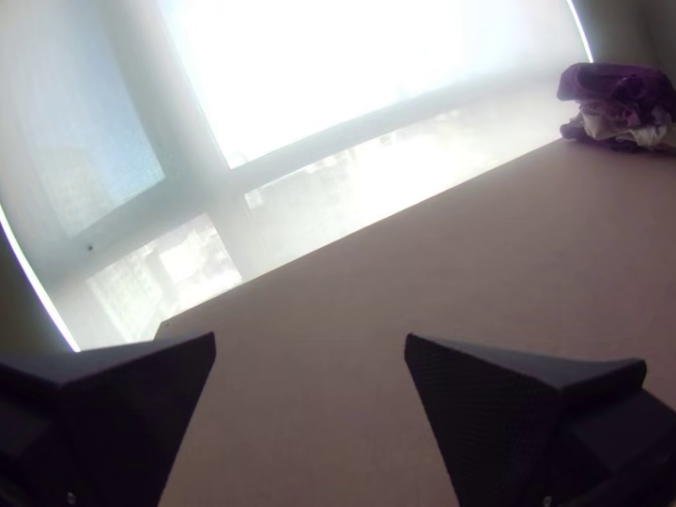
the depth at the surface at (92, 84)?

approximately 48.4 centimeters

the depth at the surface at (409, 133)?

approximately 67.8 centimeters

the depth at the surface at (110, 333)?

approximately 65.9 centimeters

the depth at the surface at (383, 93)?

approximately 63.8 centimeters

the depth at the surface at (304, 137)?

approximately 63.3 centimeters

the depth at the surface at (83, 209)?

approximately 55.9 centimeters

